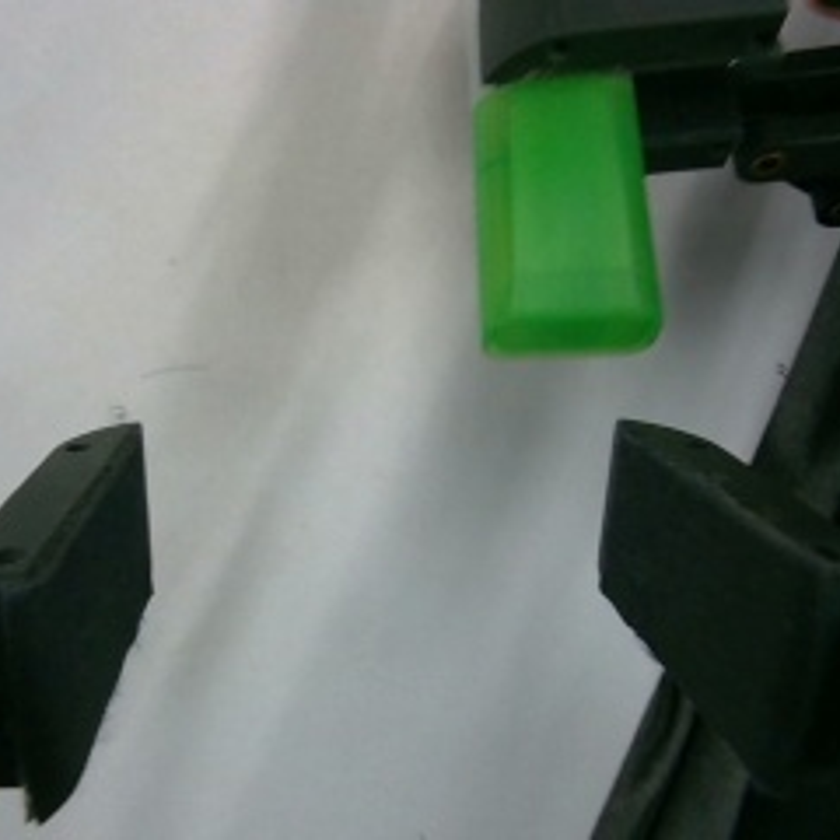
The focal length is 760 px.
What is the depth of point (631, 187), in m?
0.109
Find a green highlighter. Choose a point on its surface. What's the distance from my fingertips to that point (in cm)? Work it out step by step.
Where the fingertips would meet: pixel (383, 471), depth ≈ 11.4 cm
Green highlighter: pixel (568, 274), depth ≈ 10.7 cm
Forward = object depth - fingertip depth = 10.7 - 11.4 = -0.7 cm
Right of the fingertips ≈ 2.6 cm
Down from the fingertips ≈ -2.8 cm
Total distance = √(forward² + right² + down²) = √((-0.7)² + 2.6² + (-2.8)²) = 3.9 cm
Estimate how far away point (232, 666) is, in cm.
16.3
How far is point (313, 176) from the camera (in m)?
0.180
